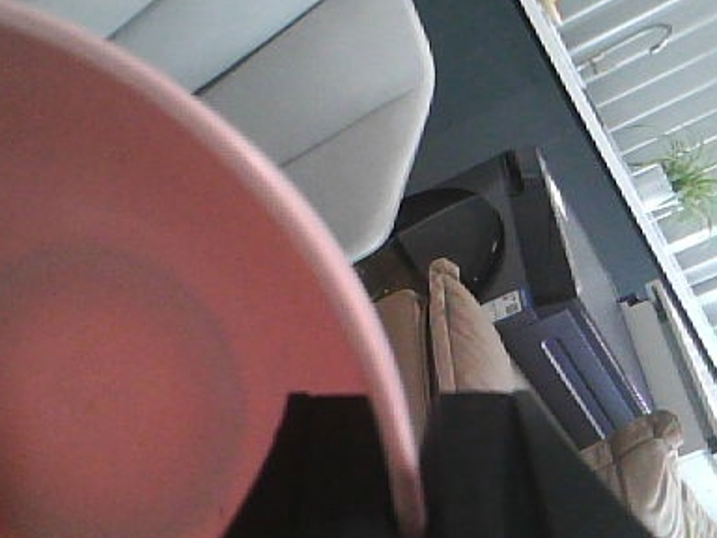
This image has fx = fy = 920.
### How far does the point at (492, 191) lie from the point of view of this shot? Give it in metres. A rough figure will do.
Its depth is about 2.1 metres.

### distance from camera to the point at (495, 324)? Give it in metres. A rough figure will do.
1.7 metres from the camera.

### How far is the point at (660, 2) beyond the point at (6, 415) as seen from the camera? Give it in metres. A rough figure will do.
The point at (660, 2) is farther by 3.3 metres.

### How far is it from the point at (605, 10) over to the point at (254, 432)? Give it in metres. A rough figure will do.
3.6 metres or so.

